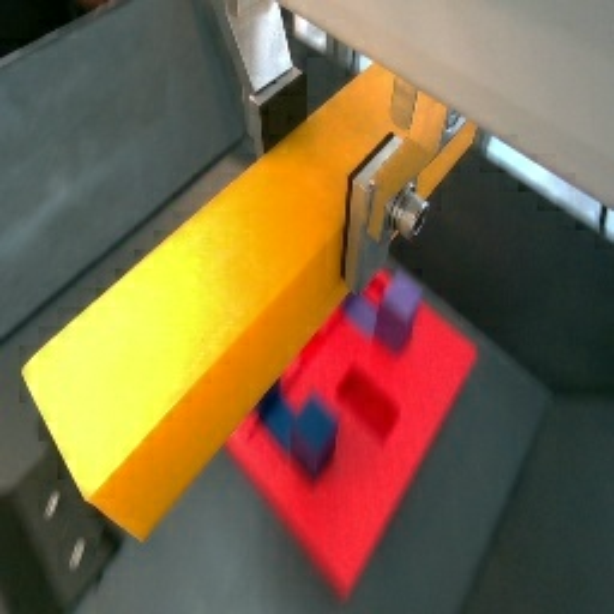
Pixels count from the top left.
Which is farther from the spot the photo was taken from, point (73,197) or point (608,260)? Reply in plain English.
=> That's point (73,197).
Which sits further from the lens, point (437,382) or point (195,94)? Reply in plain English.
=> Point (195,94) is the farther one.
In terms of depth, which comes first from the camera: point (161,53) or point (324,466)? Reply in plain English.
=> Going with point (324,466).
